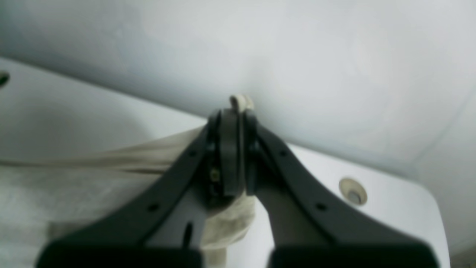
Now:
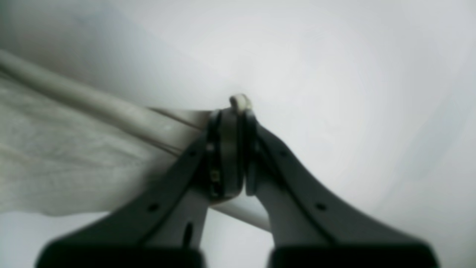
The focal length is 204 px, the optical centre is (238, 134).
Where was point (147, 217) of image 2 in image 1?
on the gripper
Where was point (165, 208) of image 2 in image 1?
on the gripper
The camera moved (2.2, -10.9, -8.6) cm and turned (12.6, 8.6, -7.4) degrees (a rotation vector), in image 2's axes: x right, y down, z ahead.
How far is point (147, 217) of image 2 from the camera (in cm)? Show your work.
Match in image 1: it moves with the camera, so can't triangulate
Depth ≈ 5.6 cm
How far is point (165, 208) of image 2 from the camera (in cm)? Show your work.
Match in image 1: it moves with the camera, so can't triangulate
Depth ≈ 5.9 cm
